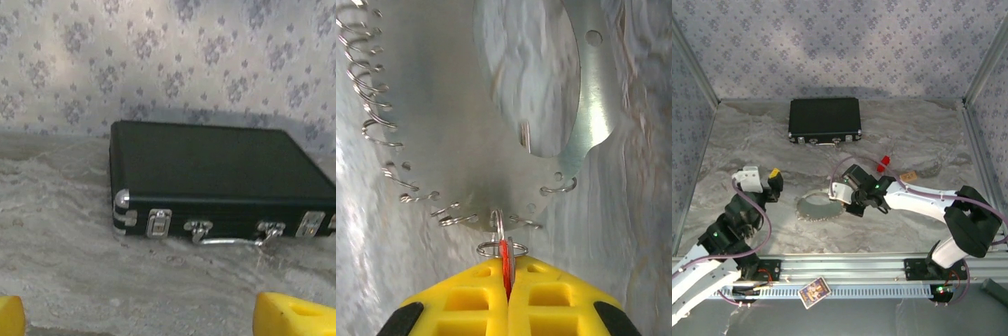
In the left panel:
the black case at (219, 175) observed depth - 0.46 metres.
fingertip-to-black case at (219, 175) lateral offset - Right 0.11 metres.
